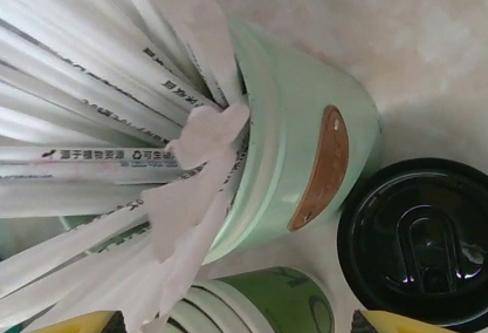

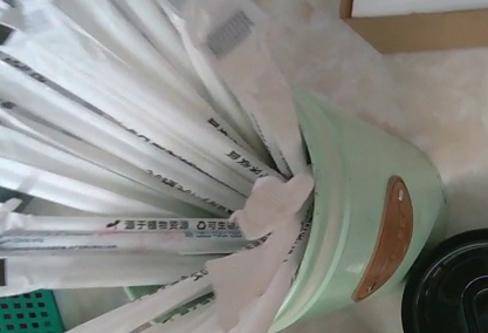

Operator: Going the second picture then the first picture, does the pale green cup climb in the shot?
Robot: Yes.
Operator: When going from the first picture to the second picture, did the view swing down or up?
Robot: Up.
